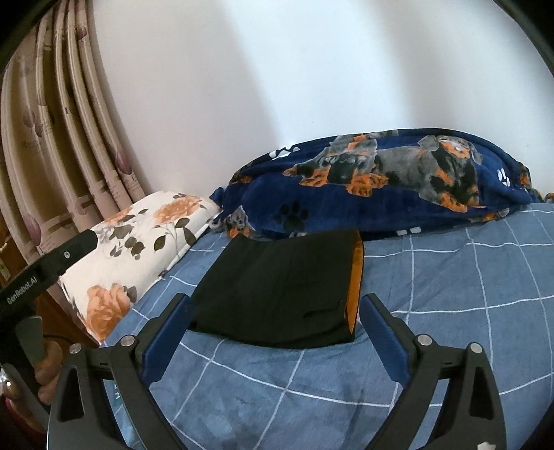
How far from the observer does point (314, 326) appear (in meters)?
0.23

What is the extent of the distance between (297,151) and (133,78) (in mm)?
942

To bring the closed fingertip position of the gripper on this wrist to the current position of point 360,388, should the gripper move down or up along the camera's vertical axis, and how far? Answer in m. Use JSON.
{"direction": "down", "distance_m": 0.128}

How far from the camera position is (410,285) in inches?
10.01

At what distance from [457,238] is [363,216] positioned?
0.19m

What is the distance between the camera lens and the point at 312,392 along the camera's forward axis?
0.19m

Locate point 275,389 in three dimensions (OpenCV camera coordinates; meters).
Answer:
(0.000, 0.181, 0.202)

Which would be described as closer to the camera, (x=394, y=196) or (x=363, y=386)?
(x=363, y=386)

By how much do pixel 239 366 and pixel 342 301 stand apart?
6.28 inches

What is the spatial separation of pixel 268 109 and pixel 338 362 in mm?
741

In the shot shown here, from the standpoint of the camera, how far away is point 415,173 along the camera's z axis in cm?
31.4

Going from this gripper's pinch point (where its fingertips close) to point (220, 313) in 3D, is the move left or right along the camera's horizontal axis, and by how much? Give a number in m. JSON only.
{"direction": "left", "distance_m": 0.087}

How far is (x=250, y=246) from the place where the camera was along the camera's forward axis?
0.44 metres

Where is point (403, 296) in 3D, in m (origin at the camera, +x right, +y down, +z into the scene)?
(0.175, 0.085, 0.245)

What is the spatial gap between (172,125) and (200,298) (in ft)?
2.65

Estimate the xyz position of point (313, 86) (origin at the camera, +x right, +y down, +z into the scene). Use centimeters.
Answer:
(12.3, -48.1, 55.7)

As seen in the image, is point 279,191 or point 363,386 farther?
point 279,191

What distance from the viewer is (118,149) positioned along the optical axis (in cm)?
79.5

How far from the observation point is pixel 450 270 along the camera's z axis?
9.28 inches

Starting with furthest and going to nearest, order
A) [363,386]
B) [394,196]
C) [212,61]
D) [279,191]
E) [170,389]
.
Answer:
1. [212,61]
2. [279,191]
3. [394,196]
4. [170,389]
5. [363,386]

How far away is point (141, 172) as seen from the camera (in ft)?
3.31

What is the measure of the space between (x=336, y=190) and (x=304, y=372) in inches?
12.93

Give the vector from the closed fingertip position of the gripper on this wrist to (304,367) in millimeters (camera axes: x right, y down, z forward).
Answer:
(34, 122, 89)

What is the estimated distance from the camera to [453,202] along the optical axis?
0.928 ft

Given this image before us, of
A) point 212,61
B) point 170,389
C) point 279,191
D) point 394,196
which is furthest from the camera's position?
point 212,61

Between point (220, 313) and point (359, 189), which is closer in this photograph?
point (220, 313)

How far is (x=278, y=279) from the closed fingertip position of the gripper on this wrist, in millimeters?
187
